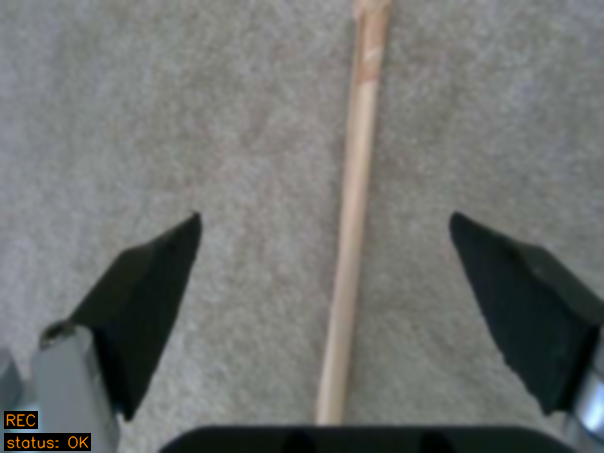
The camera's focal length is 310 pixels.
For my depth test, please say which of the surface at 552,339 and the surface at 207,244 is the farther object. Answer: surface at 207,244
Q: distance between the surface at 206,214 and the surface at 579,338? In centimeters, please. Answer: 18.7
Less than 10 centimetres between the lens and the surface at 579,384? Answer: yes
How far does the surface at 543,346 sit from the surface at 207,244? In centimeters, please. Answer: 17.7
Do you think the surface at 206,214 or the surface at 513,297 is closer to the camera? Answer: surface at 513,297
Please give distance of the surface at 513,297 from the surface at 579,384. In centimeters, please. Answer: 2.2
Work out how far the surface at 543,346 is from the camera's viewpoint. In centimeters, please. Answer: 7.7
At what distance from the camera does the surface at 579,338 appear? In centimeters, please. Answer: 6.8
